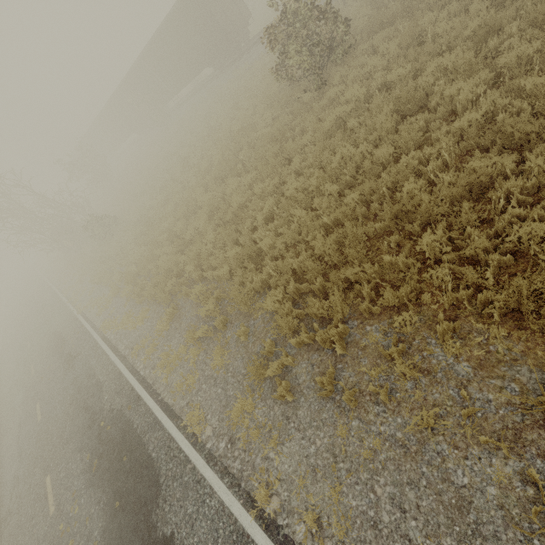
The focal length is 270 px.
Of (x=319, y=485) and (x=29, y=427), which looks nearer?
(x=319, y=485)

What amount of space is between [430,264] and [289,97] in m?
9.63

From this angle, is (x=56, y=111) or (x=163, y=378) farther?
(x=56, y=111)

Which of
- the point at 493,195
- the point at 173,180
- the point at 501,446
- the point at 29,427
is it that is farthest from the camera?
the point at 173,180

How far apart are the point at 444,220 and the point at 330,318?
8.53 ft

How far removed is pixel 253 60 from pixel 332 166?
675 inches

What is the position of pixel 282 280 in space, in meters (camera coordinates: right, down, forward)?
(0.22, 0.18, 6.19)

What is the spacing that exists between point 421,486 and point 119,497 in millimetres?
6316

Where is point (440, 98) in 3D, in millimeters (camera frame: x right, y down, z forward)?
(3913, -4052, 6340)

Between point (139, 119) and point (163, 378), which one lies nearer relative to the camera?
point (163, 378)

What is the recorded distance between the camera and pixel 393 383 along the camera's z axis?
402 centimetres

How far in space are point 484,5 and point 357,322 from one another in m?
8.26

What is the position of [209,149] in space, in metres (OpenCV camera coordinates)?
(-3.72, -7.21, 15.98)

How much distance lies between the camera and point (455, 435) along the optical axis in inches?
131

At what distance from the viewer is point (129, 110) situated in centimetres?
3045

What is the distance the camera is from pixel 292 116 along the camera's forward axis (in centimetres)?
1063

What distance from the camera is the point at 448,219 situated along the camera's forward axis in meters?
4.86

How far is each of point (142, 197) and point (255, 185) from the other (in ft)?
41.7

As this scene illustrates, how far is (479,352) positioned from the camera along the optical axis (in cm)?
359

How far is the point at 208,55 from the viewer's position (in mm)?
20922

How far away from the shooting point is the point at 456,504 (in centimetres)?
305

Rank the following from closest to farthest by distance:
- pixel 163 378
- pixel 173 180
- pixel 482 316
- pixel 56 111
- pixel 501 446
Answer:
pixel 501 446
pixel 482 316
pixel 163 378
pixel 173 180
pixel 56 111
